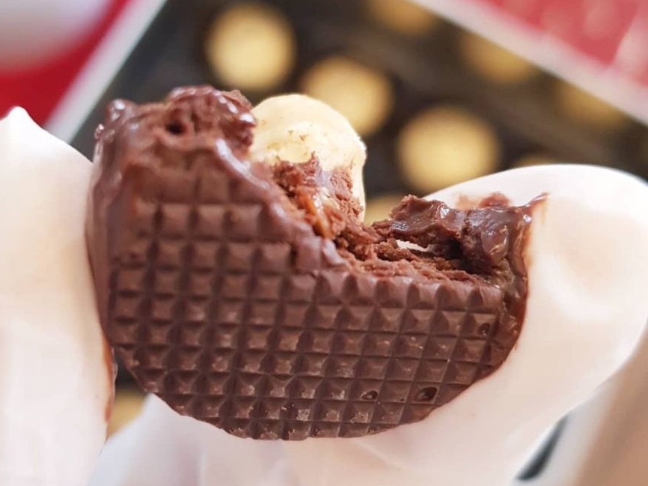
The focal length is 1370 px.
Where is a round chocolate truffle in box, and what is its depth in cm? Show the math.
Position in the image: (286, 278)
Endpoints: (90, 207), (506, 356)
Apparent span = sqrt((506 - 90)^2 + (356 - 207)^2) = 442 px
Real span: about 3.2 cm
Depth = focal length * real span / apparent span = 1370 * 3.2 / 442 = 9.9 cm
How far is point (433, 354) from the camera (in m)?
0.10
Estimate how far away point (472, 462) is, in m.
0.11
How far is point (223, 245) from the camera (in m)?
0.10
